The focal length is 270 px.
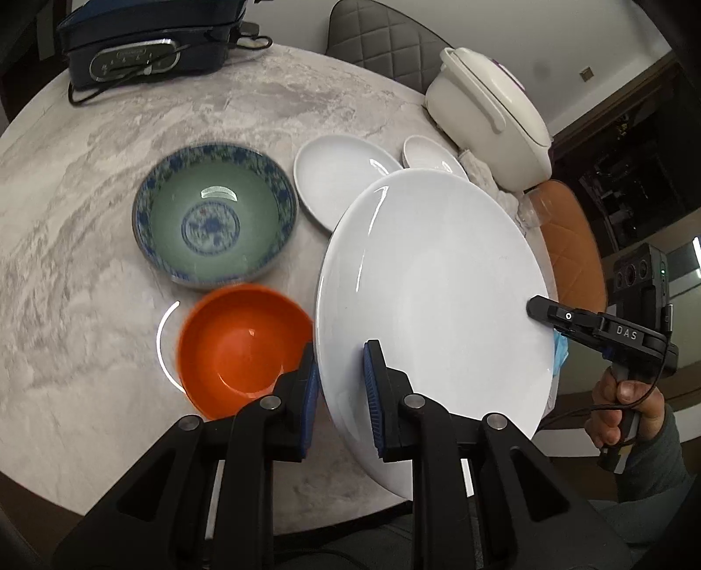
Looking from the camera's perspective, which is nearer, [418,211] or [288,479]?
[418,211]

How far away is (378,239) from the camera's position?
0.154 m

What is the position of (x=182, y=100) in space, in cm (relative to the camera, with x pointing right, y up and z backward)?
(-23.4, 26.8, -28.1)

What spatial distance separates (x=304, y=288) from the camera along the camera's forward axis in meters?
0.278

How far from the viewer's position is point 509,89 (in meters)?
0.336

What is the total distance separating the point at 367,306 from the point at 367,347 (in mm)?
30

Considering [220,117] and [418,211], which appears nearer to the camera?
[418,211]

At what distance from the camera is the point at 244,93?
32.8 centimetres

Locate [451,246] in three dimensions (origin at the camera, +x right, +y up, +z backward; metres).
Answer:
(0.081, 0.027, -0.189)

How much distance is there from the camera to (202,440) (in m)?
0.061

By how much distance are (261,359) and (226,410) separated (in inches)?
2.40

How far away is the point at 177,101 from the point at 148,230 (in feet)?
0.816

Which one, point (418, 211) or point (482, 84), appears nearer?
point (418, 211)

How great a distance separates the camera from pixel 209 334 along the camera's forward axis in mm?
208

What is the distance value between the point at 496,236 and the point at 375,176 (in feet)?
0.719

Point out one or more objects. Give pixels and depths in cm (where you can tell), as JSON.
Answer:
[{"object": "white rice cooker", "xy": [490, 119], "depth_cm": 38.2}, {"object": "large white plate", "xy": [437, 298], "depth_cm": 17.9}, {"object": "orange bowl", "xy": [241, 351], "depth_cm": 22.8}, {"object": "blue-patterned green bowl", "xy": [215, 228], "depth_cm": 24.9}, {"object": "small white plate", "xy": [342, 180], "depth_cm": 34.4}, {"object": "dark blue electric cooker", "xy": [149, 44]}]

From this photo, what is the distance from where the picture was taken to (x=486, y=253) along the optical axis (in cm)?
20.0

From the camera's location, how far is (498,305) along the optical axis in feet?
0.650
